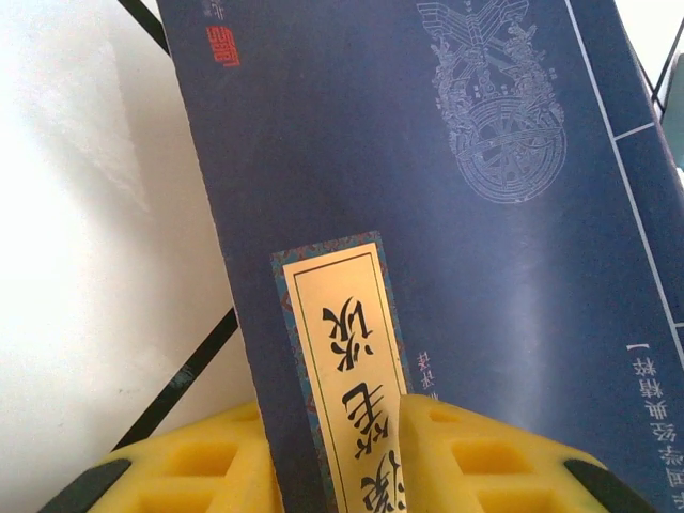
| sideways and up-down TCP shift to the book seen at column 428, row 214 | 2.0 cm to the right, 3.6 cm up |
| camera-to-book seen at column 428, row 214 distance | 10.3 cm |
